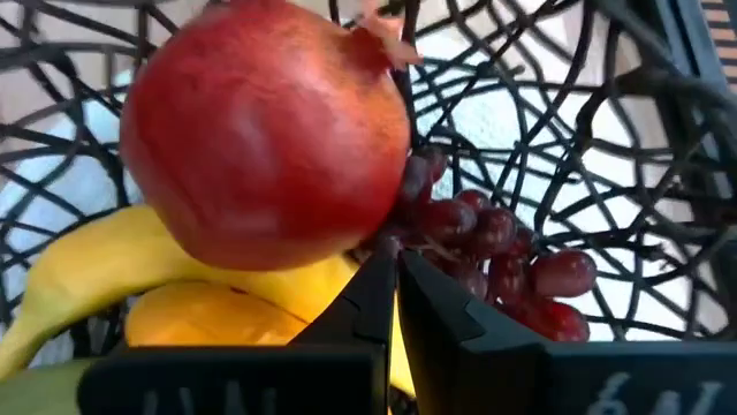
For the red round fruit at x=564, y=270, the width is 25 mm.
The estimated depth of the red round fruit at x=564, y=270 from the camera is 149 mm.
